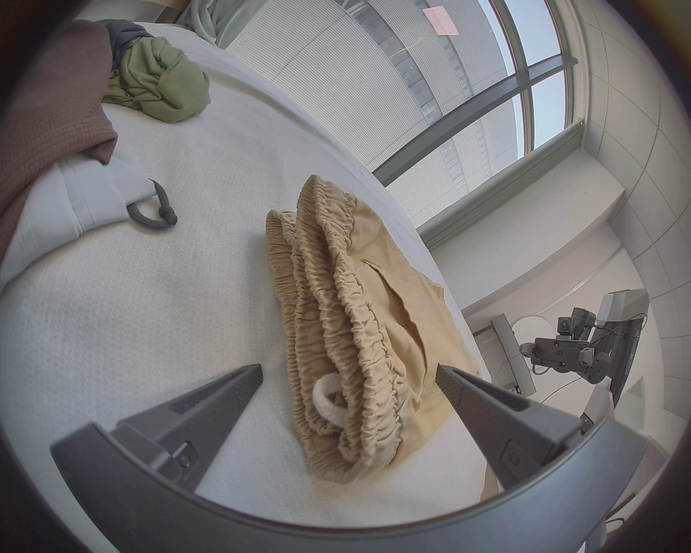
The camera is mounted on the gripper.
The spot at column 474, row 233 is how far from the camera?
Seen from the camera, the spot at column 474, row 233 lies at a depth of 1772 millimeters.
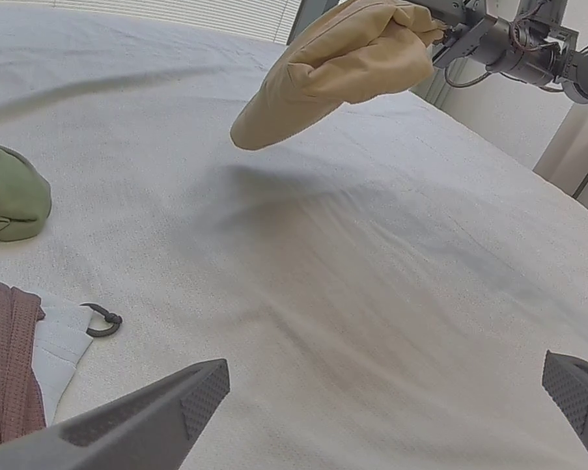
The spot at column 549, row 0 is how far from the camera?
Seen from the camera, the spot at column 549, row 0 lies at a depth of 247 millimeters.
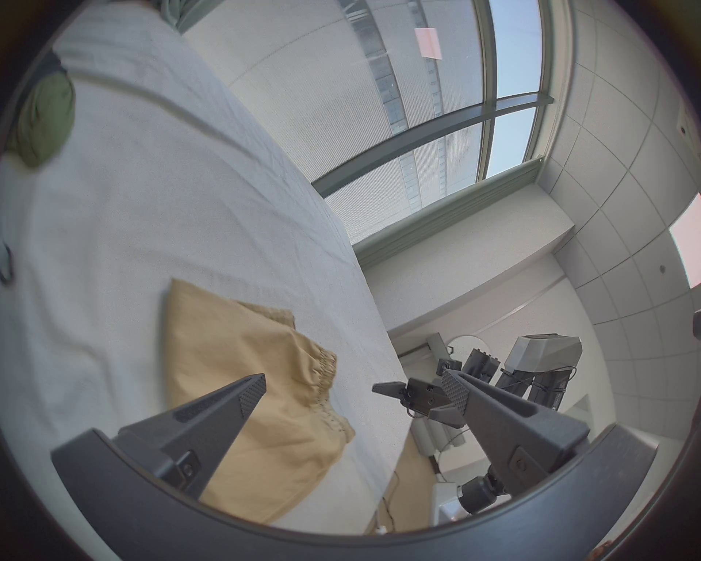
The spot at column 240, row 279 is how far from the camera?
Seen from the camera, the spot at column 240, row 279 lies at a depth of 266 millimeters.
